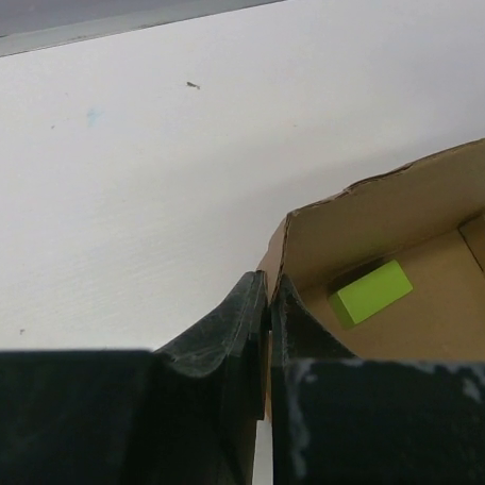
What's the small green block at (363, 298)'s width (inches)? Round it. approximately 1in
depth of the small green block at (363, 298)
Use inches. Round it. approximately 11in
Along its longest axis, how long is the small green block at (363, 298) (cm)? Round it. approximately 5cm
